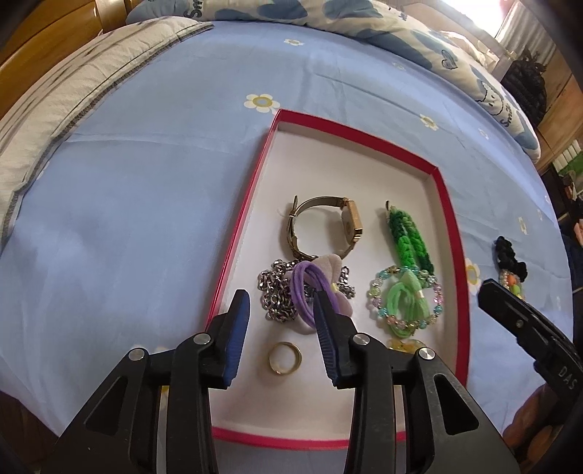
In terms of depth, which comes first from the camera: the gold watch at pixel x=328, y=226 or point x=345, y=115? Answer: The gold watch at pixel x=328, y=226
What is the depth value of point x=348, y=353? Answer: 7.2 centimetres
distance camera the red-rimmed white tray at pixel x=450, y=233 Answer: 19.3 centimetres
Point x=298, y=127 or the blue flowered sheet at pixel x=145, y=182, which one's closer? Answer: The blue flowered sheet at pixel x=145, y=182
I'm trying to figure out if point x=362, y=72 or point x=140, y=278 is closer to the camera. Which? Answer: Point x=140, y=278
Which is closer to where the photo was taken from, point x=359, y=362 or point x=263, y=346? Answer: Point x=359, y=362
